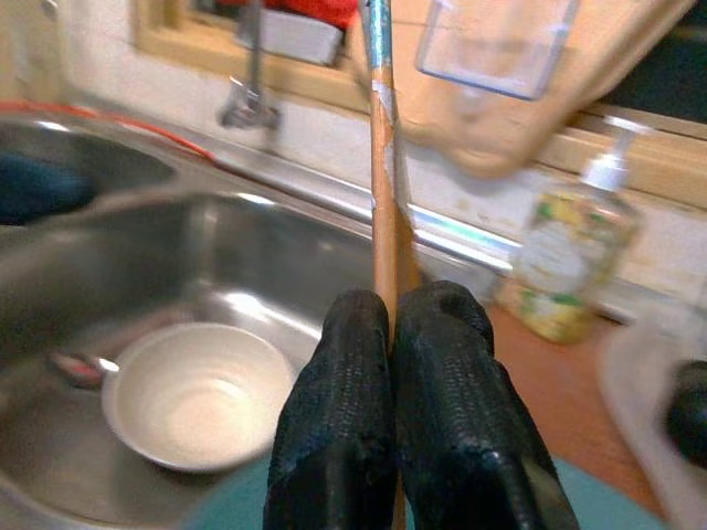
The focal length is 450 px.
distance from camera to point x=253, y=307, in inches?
Its depth is about 22.5in.

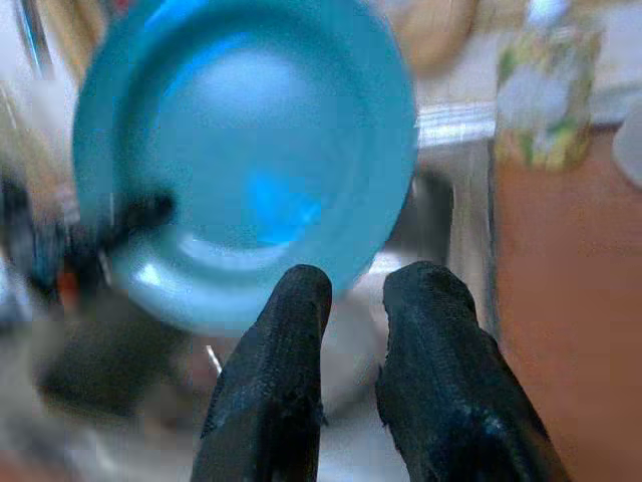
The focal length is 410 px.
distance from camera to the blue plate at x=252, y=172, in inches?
Its depth is about 10.3in.

